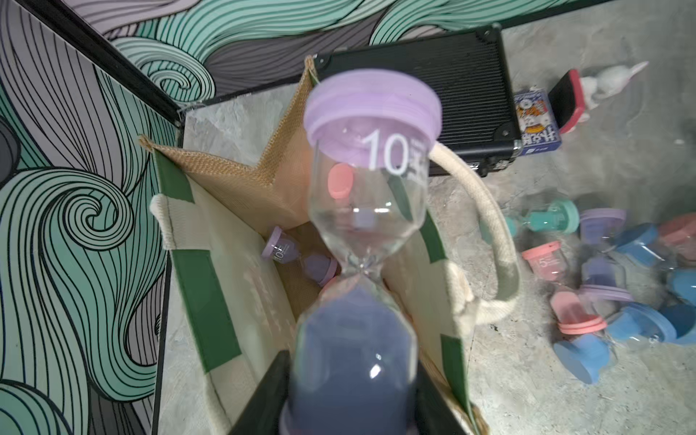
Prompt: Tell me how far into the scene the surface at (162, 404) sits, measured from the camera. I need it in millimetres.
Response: ~381 mm

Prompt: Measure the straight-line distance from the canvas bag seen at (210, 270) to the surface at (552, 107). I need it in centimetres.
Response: ~49.7 cm

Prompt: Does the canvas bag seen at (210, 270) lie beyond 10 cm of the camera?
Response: Yes

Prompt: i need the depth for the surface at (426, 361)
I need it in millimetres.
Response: ~162 mm

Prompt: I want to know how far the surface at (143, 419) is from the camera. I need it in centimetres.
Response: ~40.9 cm

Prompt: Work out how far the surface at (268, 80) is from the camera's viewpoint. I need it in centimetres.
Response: ~52.0 cm

